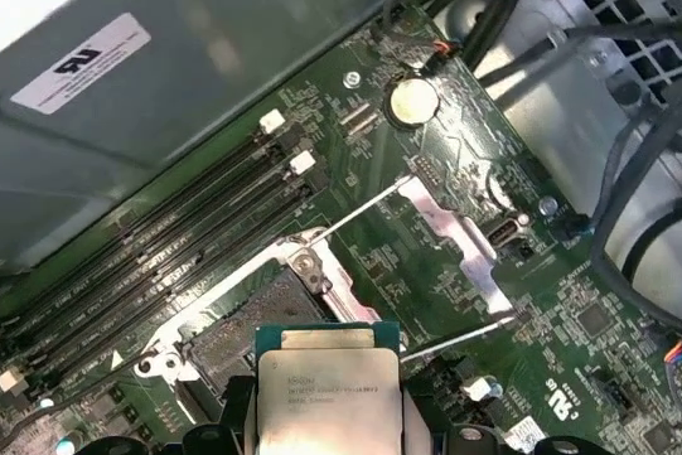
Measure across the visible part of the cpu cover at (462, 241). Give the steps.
True span ~ 6.9 cm
Opposite edges: (414, 177), (511, 306)
Apparent span = sqrt((511 - 414)**2 + (306 - 177)**2) = 161 px
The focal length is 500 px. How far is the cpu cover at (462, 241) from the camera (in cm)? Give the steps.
Distance = focal length * true span / apparent span = 500 * 6.9 / 161 = 21.4 cm
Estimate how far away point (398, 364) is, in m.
0.151
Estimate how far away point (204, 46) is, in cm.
13.8
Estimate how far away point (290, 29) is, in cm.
17.1
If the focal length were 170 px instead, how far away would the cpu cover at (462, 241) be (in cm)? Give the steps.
Distance = focal length * true span / apparent span = 170 * 6.9 / 161 = 7.3 cm
